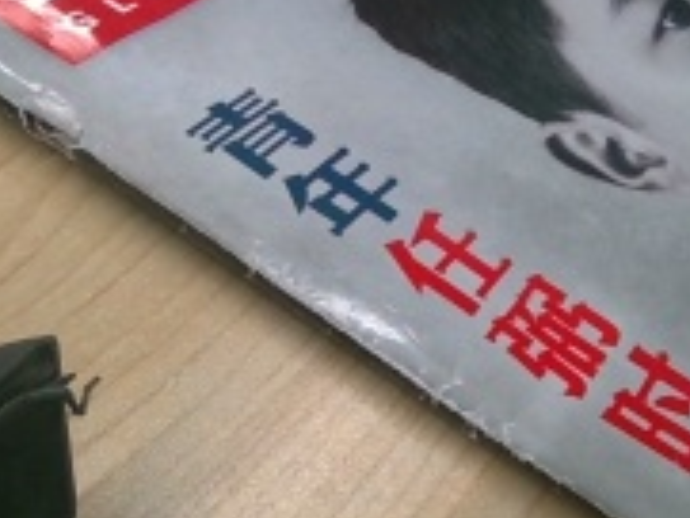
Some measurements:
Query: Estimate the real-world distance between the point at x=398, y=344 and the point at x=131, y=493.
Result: Approximately 4.4 cm.
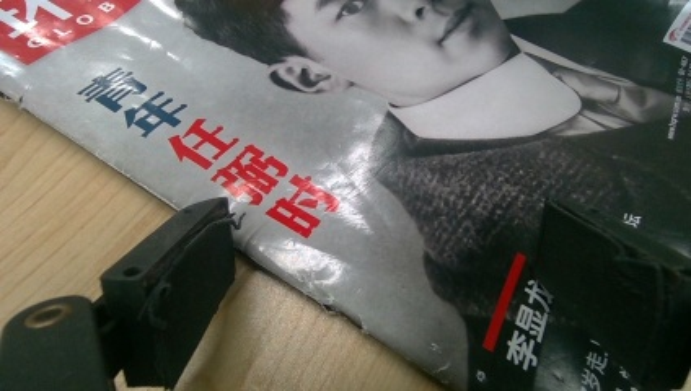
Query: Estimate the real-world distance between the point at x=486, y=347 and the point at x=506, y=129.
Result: Approximately 6.6 cm.
